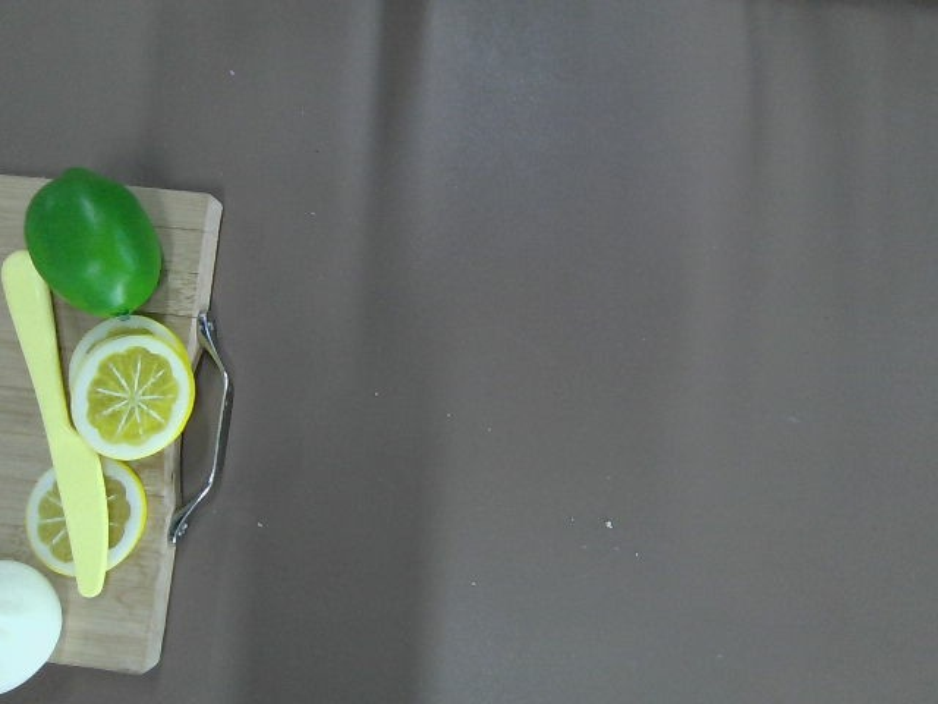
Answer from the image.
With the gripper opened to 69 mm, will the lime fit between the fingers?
yes
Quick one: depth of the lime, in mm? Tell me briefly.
The camera is 301 mm from the lime.
